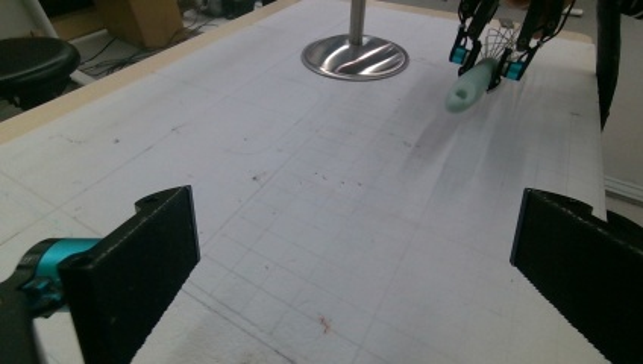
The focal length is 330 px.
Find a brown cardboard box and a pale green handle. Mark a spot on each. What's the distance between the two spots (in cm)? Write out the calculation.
Brown cardboard box: at (143, 21), depth ≈ 182.9 cm
Pale green handle: at (467, 90), depth ≈ 26.0 cm
Offset in the image plane ≈ 138.7 cm
Depth offset = 182.9 − 26.0 = 156.9 cm
Straight-line distance = √(offset in the image plane² + depth offset²) = √(138.7² + 156.9²) = 209.4 cm
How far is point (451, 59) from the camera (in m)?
0.32
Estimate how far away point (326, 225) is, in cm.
24.7
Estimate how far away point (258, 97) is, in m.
0.38
